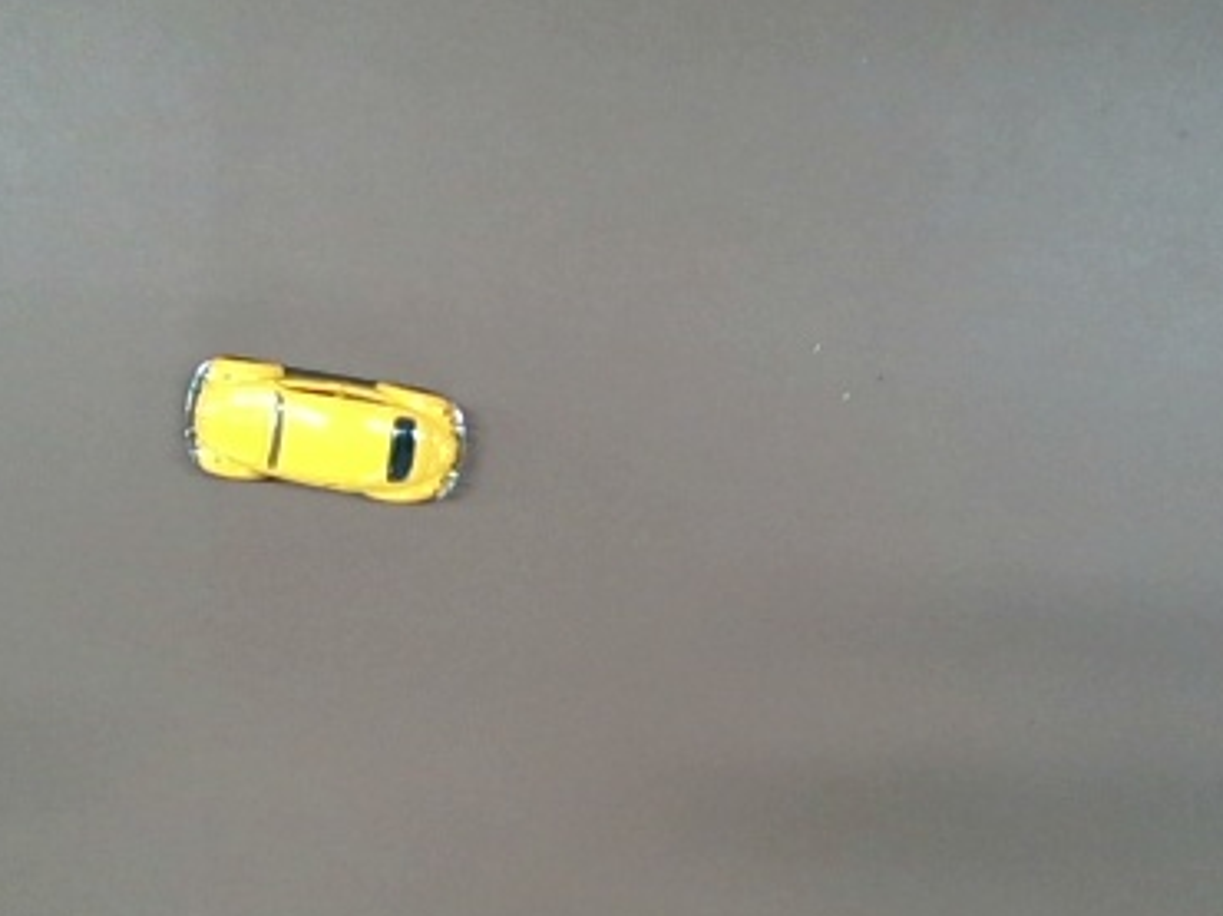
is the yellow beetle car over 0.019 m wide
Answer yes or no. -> yes
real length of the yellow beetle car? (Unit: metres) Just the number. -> 0.110
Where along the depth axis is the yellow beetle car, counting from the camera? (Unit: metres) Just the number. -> 0.501
